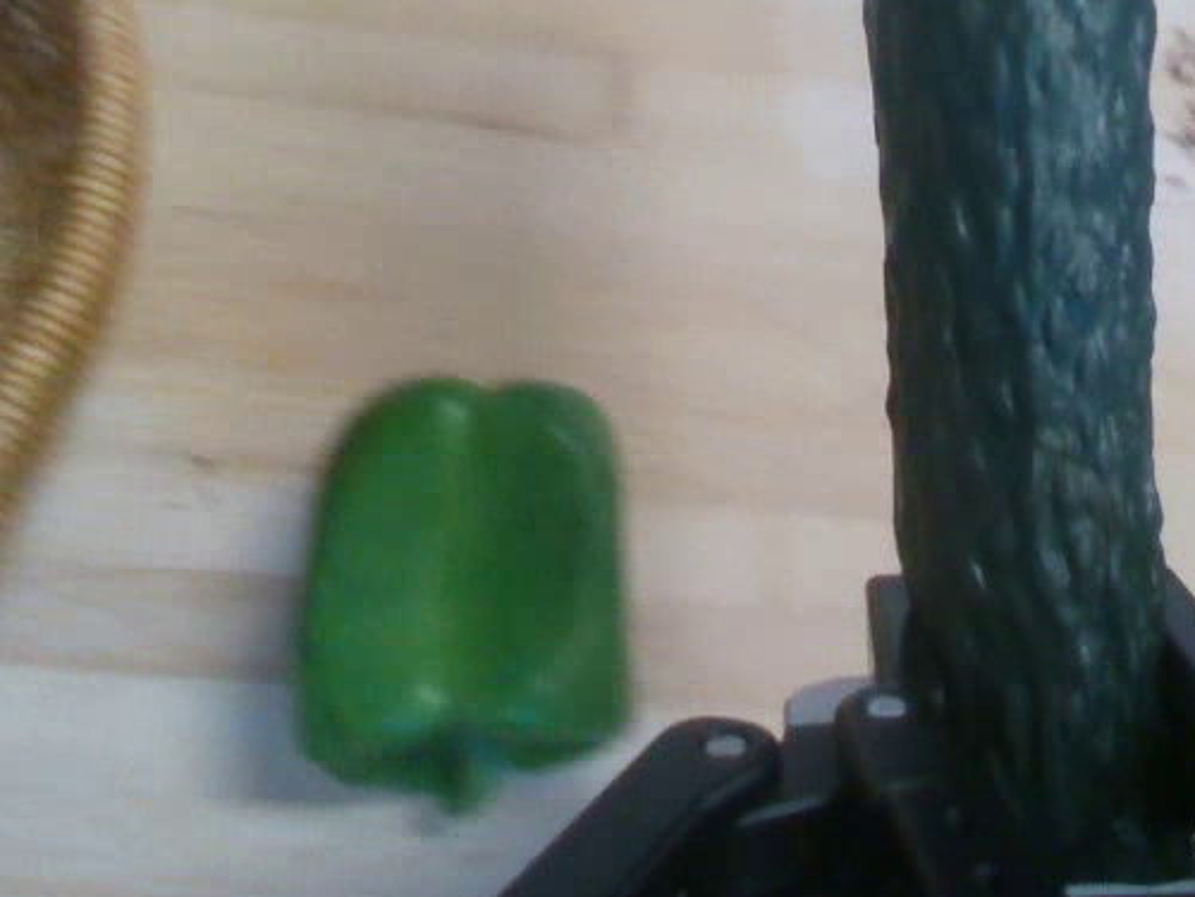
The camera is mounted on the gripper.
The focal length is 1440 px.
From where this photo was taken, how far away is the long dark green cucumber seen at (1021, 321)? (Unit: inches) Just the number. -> 5.8
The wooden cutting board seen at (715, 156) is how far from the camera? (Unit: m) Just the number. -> 0.375
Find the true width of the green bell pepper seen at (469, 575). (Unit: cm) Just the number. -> 6.0
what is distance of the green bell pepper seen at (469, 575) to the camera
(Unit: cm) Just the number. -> 27.5
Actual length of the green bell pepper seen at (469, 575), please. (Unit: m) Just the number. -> 0.087
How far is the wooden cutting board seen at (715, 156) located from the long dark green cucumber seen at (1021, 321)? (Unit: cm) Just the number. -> 23.7
